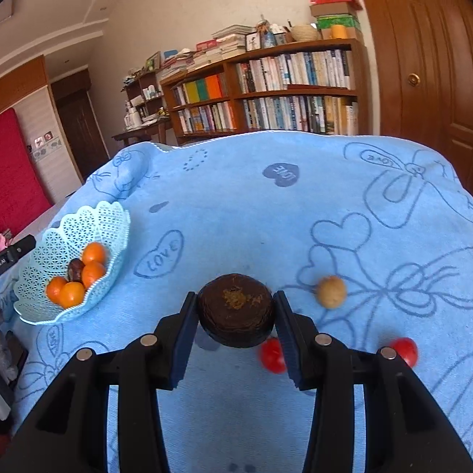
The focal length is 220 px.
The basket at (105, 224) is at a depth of 12.2 inches.
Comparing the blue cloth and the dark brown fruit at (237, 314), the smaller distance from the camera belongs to the dark brown fruit.
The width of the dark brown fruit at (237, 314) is 1.5 inches.
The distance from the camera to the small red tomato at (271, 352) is 5.5 inches.
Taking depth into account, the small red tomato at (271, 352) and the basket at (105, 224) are 11.9 inches apart.
